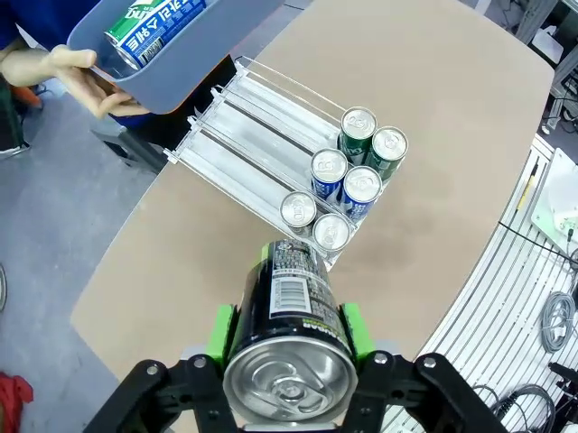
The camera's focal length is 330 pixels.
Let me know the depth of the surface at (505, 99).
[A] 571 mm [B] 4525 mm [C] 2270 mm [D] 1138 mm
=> [A]
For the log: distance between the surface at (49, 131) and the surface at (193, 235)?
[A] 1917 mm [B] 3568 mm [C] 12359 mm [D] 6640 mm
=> [A]
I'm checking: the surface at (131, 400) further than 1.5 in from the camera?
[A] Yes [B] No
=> [A]
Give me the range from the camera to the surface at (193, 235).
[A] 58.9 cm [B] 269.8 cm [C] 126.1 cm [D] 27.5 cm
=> [A]
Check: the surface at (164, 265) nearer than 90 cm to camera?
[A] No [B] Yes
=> [B]
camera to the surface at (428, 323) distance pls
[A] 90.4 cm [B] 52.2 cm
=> [B]
